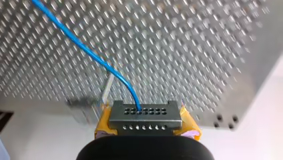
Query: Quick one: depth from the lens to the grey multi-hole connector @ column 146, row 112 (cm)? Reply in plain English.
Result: The grey multi-hole connector @ column 146, row 112 sits 12.9 cm from the camera.
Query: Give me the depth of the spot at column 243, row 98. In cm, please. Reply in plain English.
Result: Relative to the camera, the spot at column 243, row 98 sits at a depth of 35.5 cm.
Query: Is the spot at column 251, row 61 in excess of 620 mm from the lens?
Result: no
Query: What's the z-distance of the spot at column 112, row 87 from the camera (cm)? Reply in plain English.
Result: The camera is separated from the spot at column 112, row 87 by 37.5 cm.
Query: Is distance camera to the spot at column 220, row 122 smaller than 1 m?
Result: yes
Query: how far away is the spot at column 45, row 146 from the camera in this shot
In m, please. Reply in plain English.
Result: The camera sees the spot at column 45, row 146 at a depth of 0.626 m.
